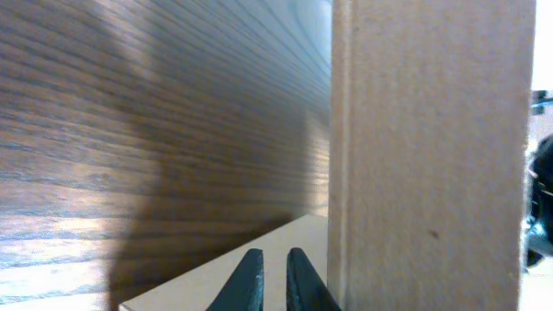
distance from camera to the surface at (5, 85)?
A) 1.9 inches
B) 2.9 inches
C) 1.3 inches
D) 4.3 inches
D

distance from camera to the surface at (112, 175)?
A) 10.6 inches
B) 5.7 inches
B

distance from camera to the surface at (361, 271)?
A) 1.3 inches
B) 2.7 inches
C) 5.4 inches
B

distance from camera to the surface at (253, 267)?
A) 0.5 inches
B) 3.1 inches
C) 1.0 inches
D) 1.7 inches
B

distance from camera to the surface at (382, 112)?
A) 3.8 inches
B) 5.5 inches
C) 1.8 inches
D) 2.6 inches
D

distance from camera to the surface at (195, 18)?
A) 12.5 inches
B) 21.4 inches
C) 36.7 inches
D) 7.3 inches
D

